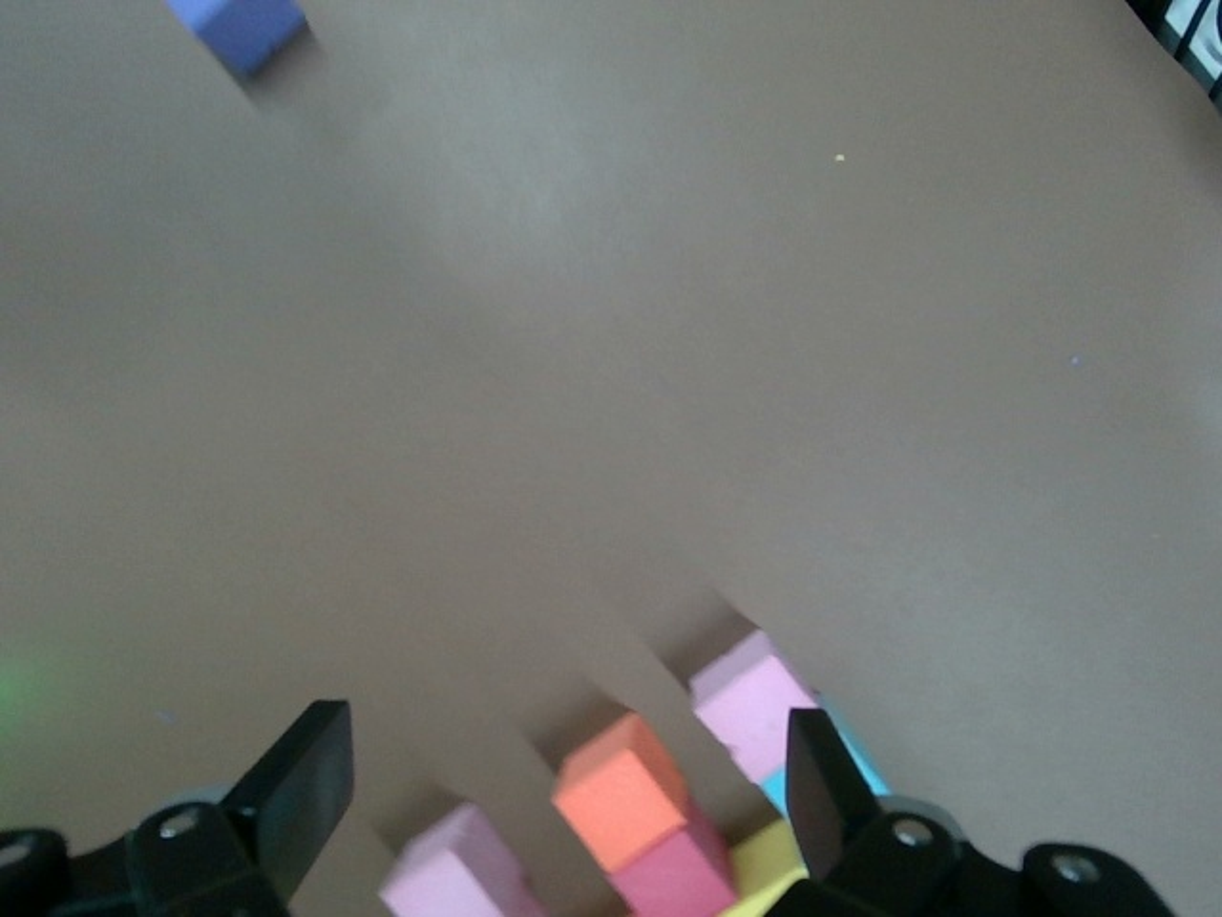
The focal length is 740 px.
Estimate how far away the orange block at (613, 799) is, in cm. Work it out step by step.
Physical size ≈ 8.0 cm
Edges: (573, 827), (671, 759)
Size in pixels = √((671 - 573)² + (827 - 759)²) = 119 px
Depth = focal length × physical size / size in pixels = 740 × 8.0 / 119 = 49.7 cm
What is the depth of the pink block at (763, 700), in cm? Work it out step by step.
Physical size ≈ 6.1 cm
Edges: (719, 736), (795, 675)
Size in pixels = √((795 - 719)² + (736 - 675)²) = 97 px
Depth = focal length × physical size / size in pixels = 740 × 6.1 / 97 = 46.5 cm
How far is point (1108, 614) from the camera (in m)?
0.49
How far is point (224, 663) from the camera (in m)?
0.54
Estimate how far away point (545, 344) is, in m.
0.51
